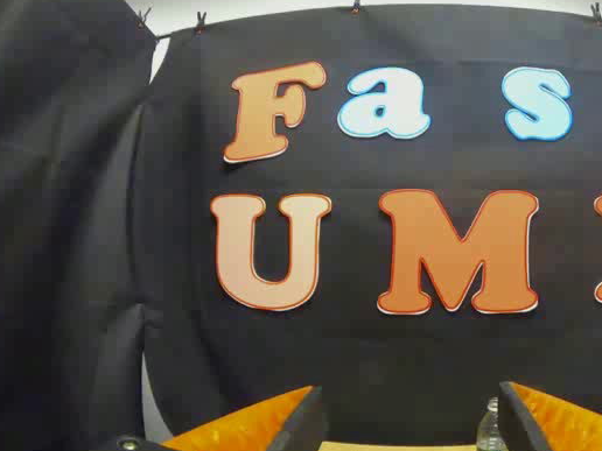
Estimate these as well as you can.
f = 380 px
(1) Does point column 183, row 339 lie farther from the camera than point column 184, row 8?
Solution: nope
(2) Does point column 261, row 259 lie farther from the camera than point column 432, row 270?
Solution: yep
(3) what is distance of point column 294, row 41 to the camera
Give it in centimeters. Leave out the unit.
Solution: 92.1
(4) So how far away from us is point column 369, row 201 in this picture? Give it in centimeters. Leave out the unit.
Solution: 81.0
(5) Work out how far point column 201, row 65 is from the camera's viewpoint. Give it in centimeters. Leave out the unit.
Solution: 99.5
